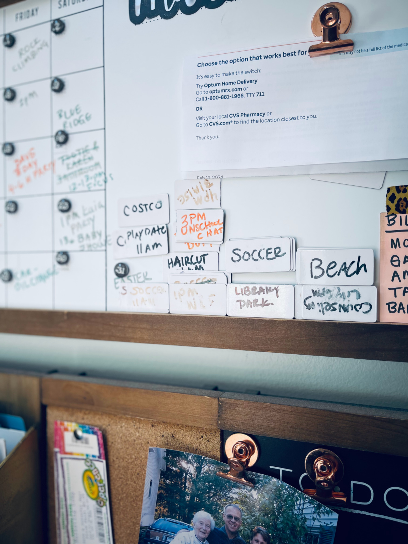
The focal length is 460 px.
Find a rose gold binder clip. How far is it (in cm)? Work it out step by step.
Position in the image: (240, 457)
Edges: (236, 481), (243, 435)
Apparent size = √((243 − 236)² + (481 − 435)²) = 47 px
True size ≈ 3.4 cm
Distance = focal length × true size ÷ apparent size = 460 × 3.4 ÷ 47 = 33.3 cm
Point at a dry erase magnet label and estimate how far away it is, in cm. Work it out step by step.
Position in the image: (335, 266)
Edges: (296, 266), (373, 267)
Apparent size = √((373 − 296)² + (267 − 266)²) = 77 px
True size ≈ 5.4 cm
Distance = focal length × true size ÷ apparent size = 460 × 5.4 ÷ 77 = 32.3 cm
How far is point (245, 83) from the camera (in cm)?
34.2
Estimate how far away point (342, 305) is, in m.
0.33
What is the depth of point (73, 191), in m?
0.41
